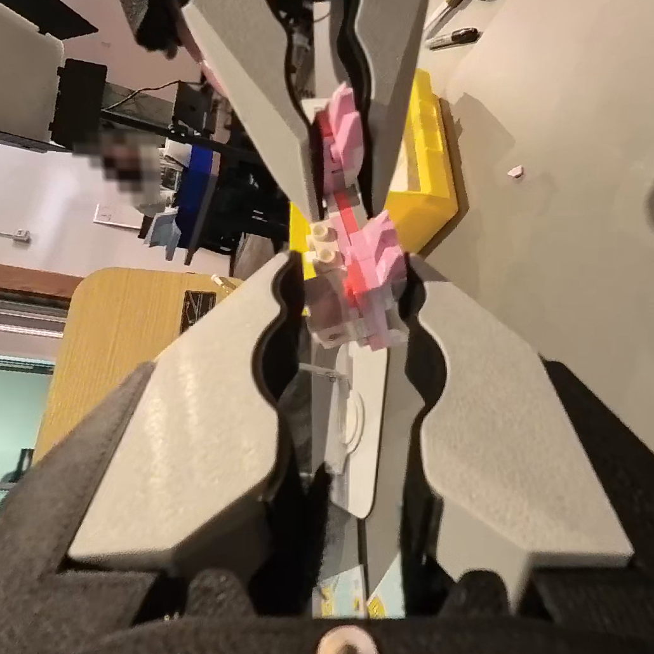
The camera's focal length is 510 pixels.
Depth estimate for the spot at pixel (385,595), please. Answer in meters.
0.551
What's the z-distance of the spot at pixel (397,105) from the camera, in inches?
5.5
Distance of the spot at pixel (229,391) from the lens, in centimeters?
8.9
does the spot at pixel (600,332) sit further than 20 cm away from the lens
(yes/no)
Yes
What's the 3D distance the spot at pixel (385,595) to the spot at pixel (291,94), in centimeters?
54.7
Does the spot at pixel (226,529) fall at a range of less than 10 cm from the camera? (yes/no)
Yes
